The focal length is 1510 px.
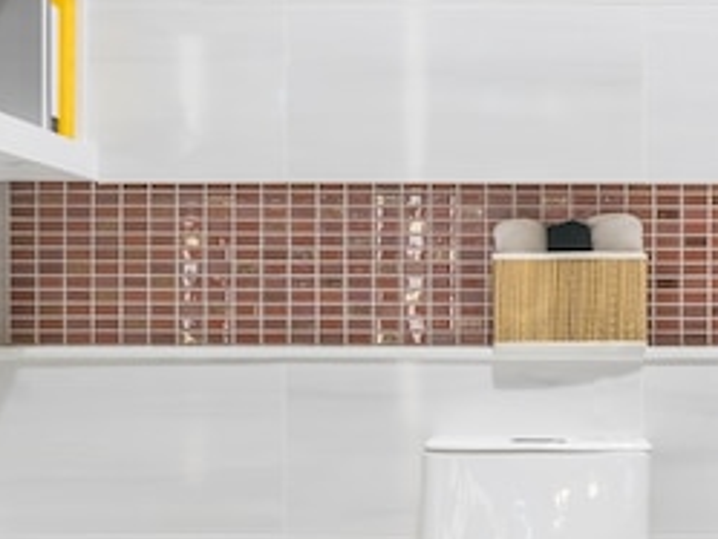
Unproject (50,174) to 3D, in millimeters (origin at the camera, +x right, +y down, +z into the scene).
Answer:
(-485, -148, 2471)

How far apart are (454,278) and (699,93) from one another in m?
0.51

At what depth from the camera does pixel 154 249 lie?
2591 millimetres

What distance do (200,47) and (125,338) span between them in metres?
0.50

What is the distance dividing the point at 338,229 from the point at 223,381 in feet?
1.05

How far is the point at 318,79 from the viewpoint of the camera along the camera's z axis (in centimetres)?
256

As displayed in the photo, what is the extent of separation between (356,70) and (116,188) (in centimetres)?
45

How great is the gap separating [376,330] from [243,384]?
0.24 m

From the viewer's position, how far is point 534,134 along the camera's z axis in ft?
8.25

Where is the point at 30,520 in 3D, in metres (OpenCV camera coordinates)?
(-0.54, 0.42, 2.54)

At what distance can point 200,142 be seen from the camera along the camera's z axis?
2.58 m

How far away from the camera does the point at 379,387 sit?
249 cm

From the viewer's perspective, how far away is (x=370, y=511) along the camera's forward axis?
2.49 meters

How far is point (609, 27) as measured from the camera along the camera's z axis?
2.51 metres

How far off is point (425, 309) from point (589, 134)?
1.31 ft

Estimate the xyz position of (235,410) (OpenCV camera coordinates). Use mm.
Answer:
(-204, 234, 2519)

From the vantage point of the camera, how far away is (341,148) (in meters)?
2.55

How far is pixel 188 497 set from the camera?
2.52 meters
